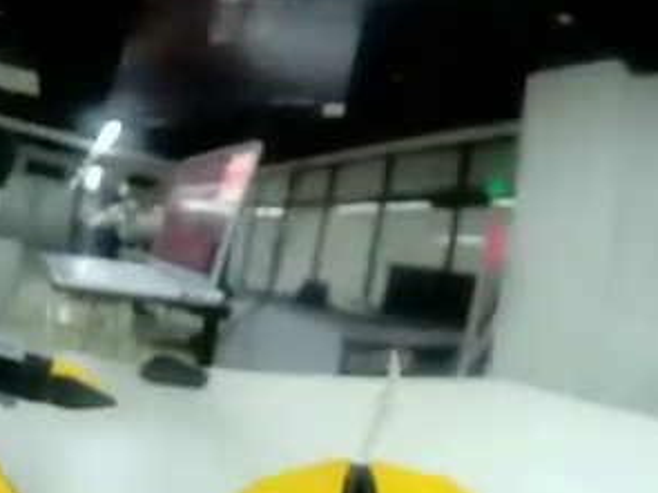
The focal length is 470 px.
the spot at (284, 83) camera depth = 71 centimetres
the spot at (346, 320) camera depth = 243 centimetres
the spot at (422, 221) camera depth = 431 centimetres
